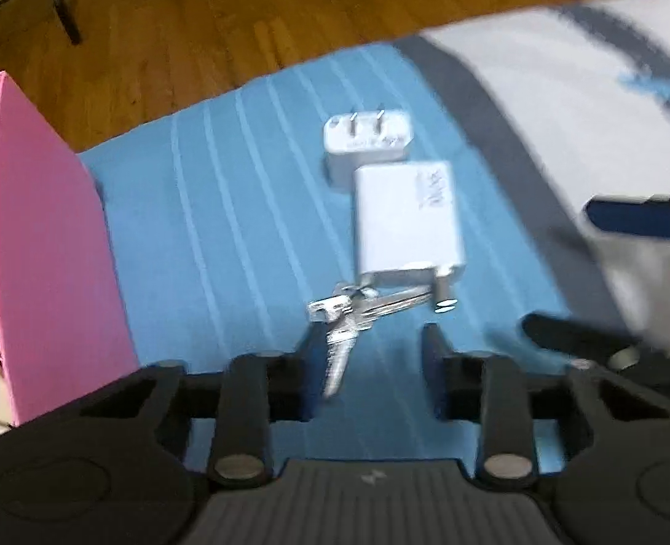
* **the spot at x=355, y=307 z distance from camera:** 22.4cm
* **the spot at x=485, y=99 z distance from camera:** 26.6cm
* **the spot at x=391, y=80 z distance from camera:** 28.2cm
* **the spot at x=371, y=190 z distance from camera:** 22.2cm
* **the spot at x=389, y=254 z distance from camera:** 21.0cm
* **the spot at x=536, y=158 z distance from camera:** 24.7cm
